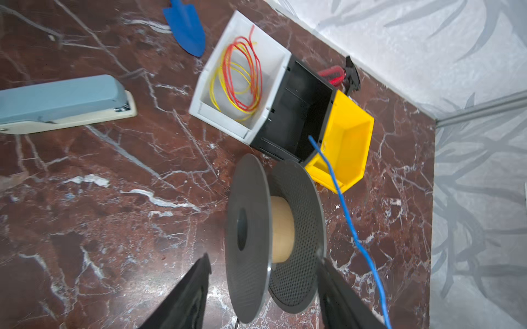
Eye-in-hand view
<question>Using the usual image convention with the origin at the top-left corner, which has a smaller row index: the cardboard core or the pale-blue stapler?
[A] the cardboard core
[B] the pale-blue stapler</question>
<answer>[B] the pale-blue stapler</answer>
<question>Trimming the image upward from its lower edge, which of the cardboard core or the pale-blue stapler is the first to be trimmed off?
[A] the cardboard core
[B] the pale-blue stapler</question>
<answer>[A] the cardboard core</answer>
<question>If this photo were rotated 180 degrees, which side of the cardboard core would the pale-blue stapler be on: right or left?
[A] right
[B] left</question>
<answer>[A] right</answer>
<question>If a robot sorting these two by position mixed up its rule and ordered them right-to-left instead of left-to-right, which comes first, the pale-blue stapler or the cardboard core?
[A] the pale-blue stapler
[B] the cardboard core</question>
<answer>[B] the cardboard core</answer>
